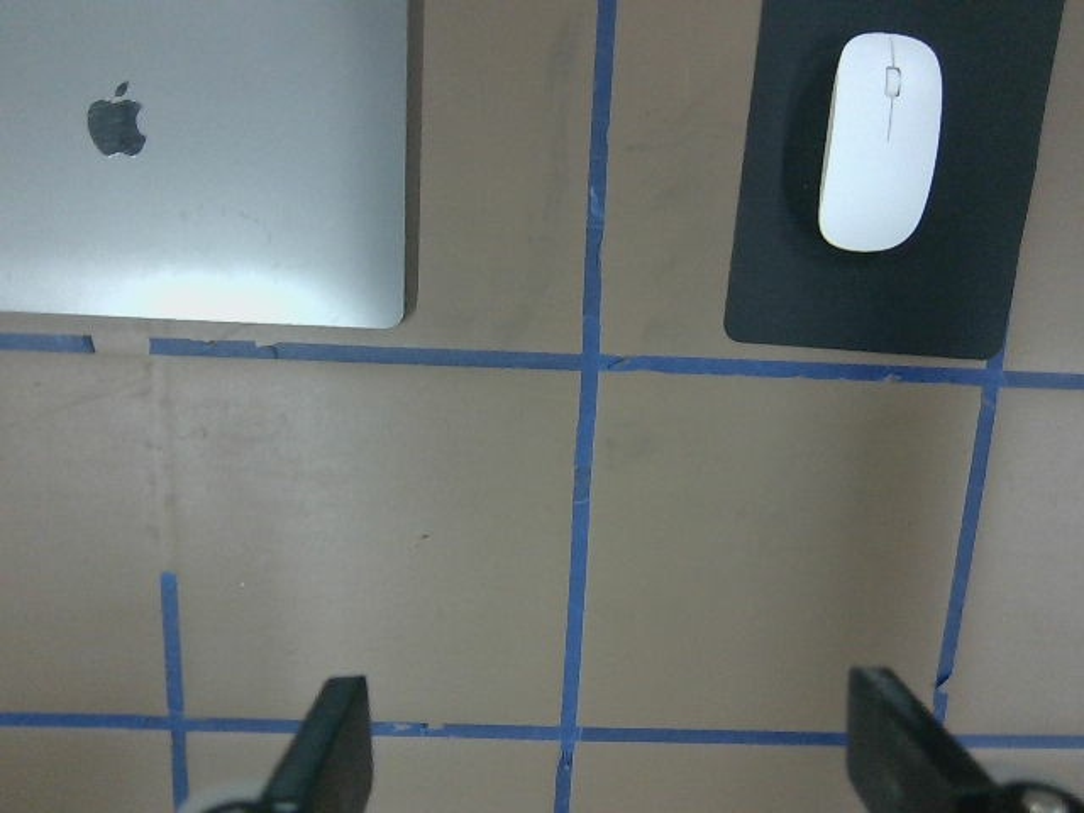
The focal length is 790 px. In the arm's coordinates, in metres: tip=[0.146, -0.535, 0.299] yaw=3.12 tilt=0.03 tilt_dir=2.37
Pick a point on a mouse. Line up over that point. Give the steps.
Mouse: at (883, 139)
Where the gripper would land: (554, 436)
Offset right in the image ≈ 0.175 m
Offset up in the image ≈ 0.158 m
Image right, in the arm's axes = (cos(yaw), sin(yaw)) = (cos(3.12), sin(3.12)) = (-1.000, 0.022)
Image up, in the arm's axes = (-sin(yaw), cos(yaw)) = (-0.022, -1.000)
Move = offset right × image right + offset up × image up = 0.175 × (-1.000, 0.022) + 0.158 × (-0.022, -1.000) = (-0.178, -0.154) m
Target = tip + move = (0.146, -0.535) + (-0.178, -0.154) = (-0.032, -0.689) m
Distance to move = √((-0.178)² + (-0.154)²) = 0.235 m
Lined up before moving (within 0.02 m)? 0.235 ≥ 0.02, so no
